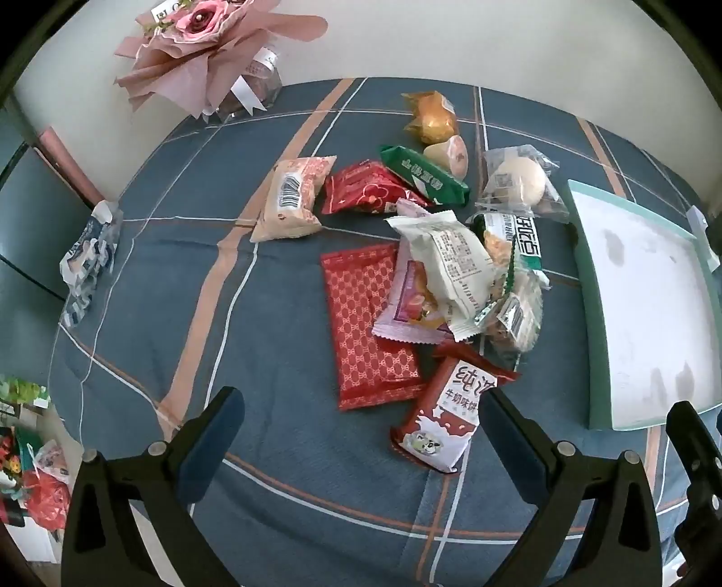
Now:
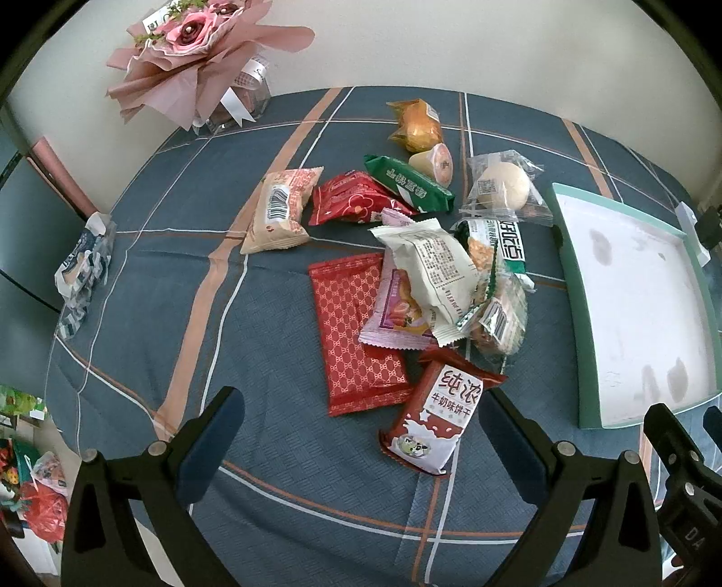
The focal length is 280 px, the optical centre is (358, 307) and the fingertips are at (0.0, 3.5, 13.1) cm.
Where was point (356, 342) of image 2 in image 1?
[369, 334]
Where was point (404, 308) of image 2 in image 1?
[419, 301]
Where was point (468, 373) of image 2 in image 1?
[482, 370]
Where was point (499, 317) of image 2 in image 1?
[516, 313]
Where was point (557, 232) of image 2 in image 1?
[572, 229]
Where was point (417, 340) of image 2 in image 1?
[431, 334]
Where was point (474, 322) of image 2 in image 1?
[491, 317]
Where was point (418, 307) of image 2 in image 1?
[435, 301]
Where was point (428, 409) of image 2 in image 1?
[441, 405]
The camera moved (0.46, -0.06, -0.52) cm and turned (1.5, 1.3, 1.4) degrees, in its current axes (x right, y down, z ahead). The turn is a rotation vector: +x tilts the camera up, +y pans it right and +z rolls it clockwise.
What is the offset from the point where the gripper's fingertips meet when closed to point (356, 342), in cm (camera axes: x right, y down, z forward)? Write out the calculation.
In image 1: (369, 334)
Lens distortion: small
Corrected for the turn = (369, 334) rotated by (-1.5, -1.3, -1.4) degrees = (363, 341)
Disparity in x = 363 - 356 = 7 px, too small to triangulate
Estimated depth: about 19.3 cm
Right of the camera = (x - centre x) * depth / focal length = (356 - 358) * 19.3 / 280 = -0.1 cm
Down from the camera = (y - centre y) * depth / focal length = (342 - 307) * 19.3 / 280 = 2.4 cm
Offset = (right, down, depth) - fingertips = (-0.1, 2.4, 19.3) - (0.0, 3.5, 13.1) = (-0.1, -1.1, 6.2) cm
If I closed now, would that point be between the fingertips? no
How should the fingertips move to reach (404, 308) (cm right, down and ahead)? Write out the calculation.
In image 1: (419, 301)
Lens distortion: small
Corrected for the turn = (419, 301) rotated by (-1.5, -1.3, -1.4) degrees = (412, 307)
Disparity in x = 412 - 404 = 8 px, too small to triangulate
Estimated depth: about 17.3 cm
Right of the camera = (x - centre x) * depth / focal length = (404 - 358) * 17.3 / 280 = 2.8 cm
Down from the camera = (y - centre y) * depth / focal length = (308 - 307) * 17.3 / 280 = 0.1 cm
Offset = (right, down, depth) - fingertips = (2.8, 0.1, 17.3) - (0.0, 3.5, 13.1) = (2.8, -3.4, 4.2) cm
If I closed now, would that point be between the fingertips? no
